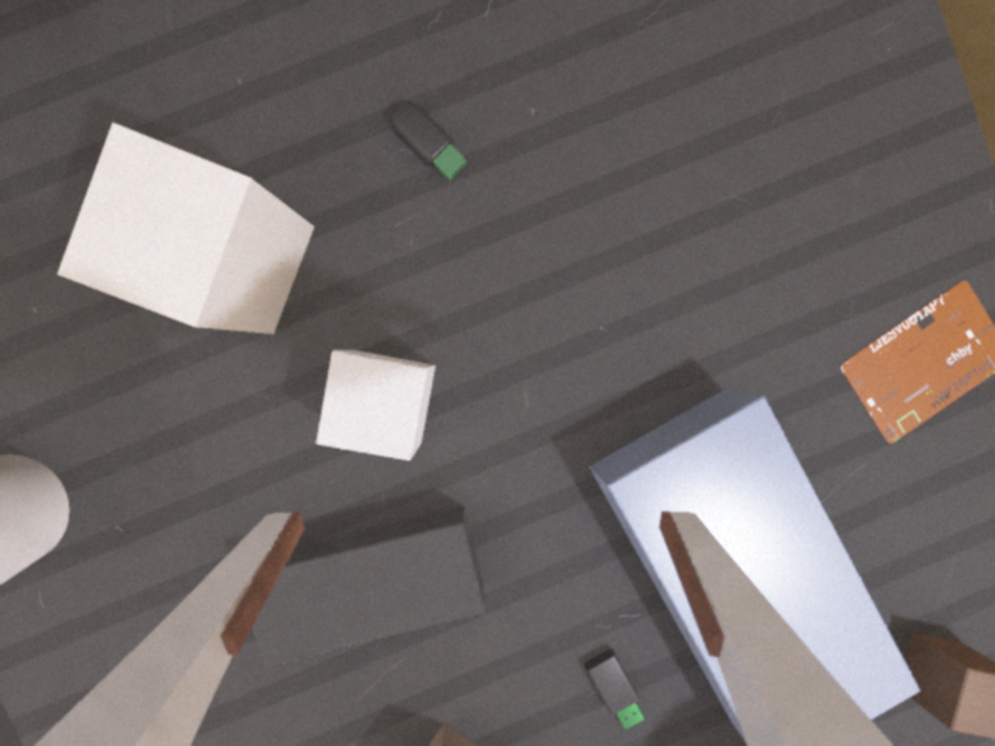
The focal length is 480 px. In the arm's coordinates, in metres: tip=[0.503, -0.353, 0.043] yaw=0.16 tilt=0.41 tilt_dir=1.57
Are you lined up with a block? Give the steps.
Block: at (375, 404)
Spot straight below the gripper: (478, 440)
Offset right in the image ≈ -0.046 m
Offset up in the image ≈ 0.026 m
Image right, in the arm's axes = (cos(yaw), sin(yaw)) = (cos(0.16), sin(0.16)) = (0.987, 0.159)
Image up, in the arm's axes = (-sin(yaw), cos(yaw)) = (-0.159, 0.987)
Move = offset right × image right + offset up × image up = -0.046 × (0.987, 0.159) + 0.026 × (-0.159, 0.987) = (-0.050, 0.018) m
Target = tip + move = (0.503, -0.353) + (-0.050, 0.018) = (0.453, -0.335) m
Distance to move = √((-0.050)² + 0.018²) = 0.053 m
Lined up (within 0.02 m)? 0.053 ≥ 0.02, so no
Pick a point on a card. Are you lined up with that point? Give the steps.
Card: at (924, 362)
Spot straight below the gripper: (478, 440)
Offset right in the image ≈ 0.250 m
Offset up in the image ≈ 0.040 m
Image right, in the arm's axes = (cos(yaw), sin(yaw)) = (cos(0.16), sin(0.16)) = (0.987, 0.159)
Image up, in the arm's axes = (-sin(yaw), cos(yaw)) = (-0.159, 0.987)
Move = offset right × image right + offset up × image up = 0.250 × (0.987, 0.159) + 0.040 × (-0.159, 0.987) = (0.240, 0.079) m
Target = tip + move = (0.503, -0.353) + (0.240, 0.079) = (0.743, -0.274) m
Distance to move = √(0.240² + 0.079²) = 0.253 m
Lined up (within 0.02 m)? 0.253 ≥ 0.02, so no
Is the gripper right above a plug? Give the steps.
Plug: at (614, 687)
Spot straight below the gripper: (478, 440)
Offset right in the image ≈ 0.072 m
Offset up in the image ≈ -0.136 m
Image right, in the arm's axes = (cos(yaw), sin(yaw)) = (cos(0.16), sin(0.16)) = (0.987, 0.159)
Image up, in the arm's axes = (-sin(yaw), cos(yaw)) = (-0.159, 0.987)
Move = offset right × image right + offset up × image up = 0.072 × (0.987, 0.159) + (-0.136) × (-0.159, 0.987) = (0.093, -0.123) m
Target = tip + move = (0.503, -0.353) + (0.093, -0.123) = (0.596, -0.476) m
Distance to move = √(0.093² + (-0.123)²) = 0.154 m
Lined up (within 0.02 m)? 0.154 ≥ 0.02, so no
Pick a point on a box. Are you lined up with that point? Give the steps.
Box: at (762, 530)
Spot straight below the gripper: (478, 440)
Offset right in the image ≈ 0.136 m
Offset up in the image ≈ -0.039 m
Image right, in the arm's axes = (cos(yaw), sin(yaw)) = (cos(0.16), sin(0.16)) = (0.987, 0.159)
Image up, in the arm's axes = (-sin(yaw), cos(yaw)) = (-0.159, 0.987)
Move = offset right × image right + offset up × image up = 0.136 × (0.987, 0.159) + (-0.039) × (-0.159, 0.987) = (0.140, -0.017) m
Target = tip + move = (0.503, -0.353) + (0.140, -0.017) = (0.643, -0.370) m
Distance to move = √(0.140² + (-0.017)²) = 0.141 m
Lined up (within 0.02 m)? 0.141 ≥ 0.02, so no
